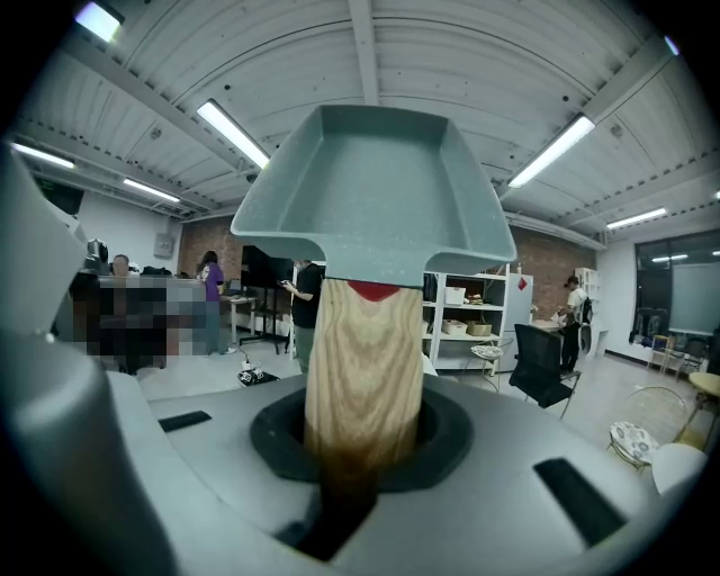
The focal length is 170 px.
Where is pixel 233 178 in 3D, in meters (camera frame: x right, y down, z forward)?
(-2.401, -1.951, 2.369)

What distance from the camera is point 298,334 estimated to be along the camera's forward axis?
1.625 m

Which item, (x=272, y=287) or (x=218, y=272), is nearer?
(x=218, y=272)

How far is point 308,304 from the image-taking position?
157.5cm

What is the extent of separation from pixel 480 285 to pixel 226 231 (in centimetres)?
553.7

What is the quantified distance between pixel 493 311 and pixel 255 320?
4346 mm

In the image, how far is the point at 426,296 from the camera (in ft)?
8.829

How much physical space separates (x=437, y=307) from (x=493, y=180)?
171.3cm

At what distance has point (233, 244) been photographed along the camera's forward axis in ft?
10.936

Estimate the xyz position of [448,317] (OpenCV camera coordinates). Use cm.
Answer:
(139.6, 55.5, 264.2)

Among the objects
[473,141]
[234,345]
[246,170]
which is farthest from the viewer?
[234,345]

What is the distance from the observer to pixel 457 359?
88.49 inches

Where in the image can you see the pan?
(372, 192)

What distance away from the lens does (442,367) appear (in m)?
2.089

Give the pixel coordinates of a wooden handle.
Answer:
(362,360)

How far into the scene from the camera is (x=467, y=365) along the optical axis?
2.065 m

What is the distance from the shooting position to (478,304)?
2062 mm

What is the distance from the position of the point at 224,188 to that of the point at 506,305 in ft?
17.883

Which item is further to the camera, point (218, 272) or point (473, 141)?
point (218, 272)
